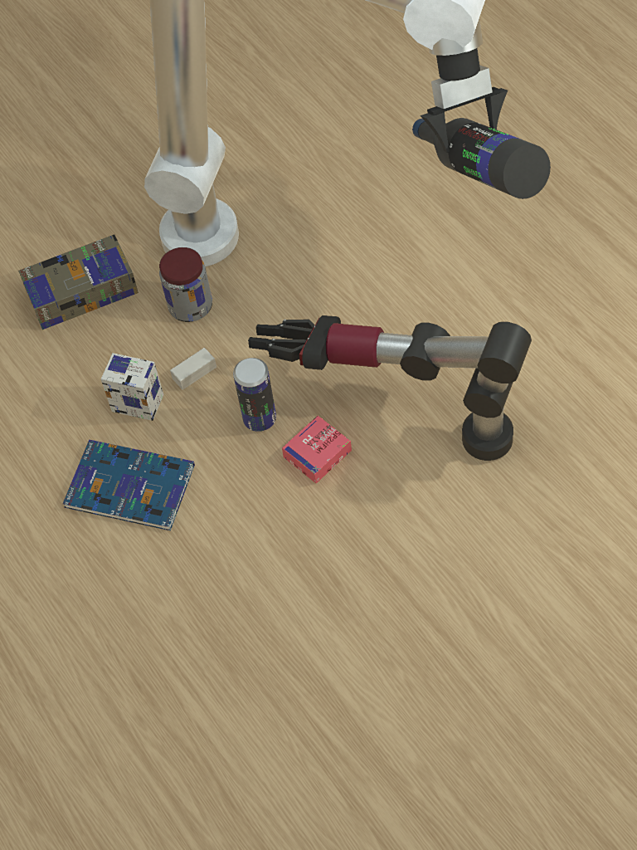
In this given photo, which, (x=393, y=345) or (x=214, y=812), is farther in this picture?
(x=393, y=345)

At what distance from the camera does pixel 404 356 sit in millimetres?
2276

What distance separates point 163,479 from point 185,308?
11.92 inches

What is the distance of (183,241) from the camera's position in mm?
2584

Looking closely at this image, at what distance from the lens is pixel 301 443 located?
2.362 metres

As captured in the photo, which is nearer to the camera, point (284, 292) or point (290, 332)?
point (290, 332)

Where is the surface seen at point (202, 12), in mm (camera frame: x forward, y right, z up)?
(2171, -162, 579)

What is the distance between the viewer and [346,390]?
96.17 inches

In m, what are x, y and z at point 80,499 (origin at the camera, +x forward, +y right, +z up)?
(2.358, -0.363, -0.113)

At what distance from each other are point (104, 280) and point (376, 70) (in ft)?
2.215

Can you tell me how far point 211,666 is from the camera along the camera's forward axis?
220.8 cm

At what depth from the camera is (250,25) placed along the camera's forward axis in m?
2.896

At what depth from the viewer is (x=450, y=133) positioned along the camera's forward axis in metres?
2.230

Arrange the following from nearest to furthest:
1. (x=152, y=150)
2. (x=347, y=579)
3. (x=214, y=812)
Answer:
1. (x=214, y=812)
2. (x=347, y=579)
3. (x=152, y=150)

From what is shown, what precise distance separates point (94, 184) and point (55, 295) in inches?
11.47

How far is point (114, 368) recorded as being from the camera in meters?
2.384

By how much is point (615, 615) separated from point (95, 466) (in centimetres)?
81.5
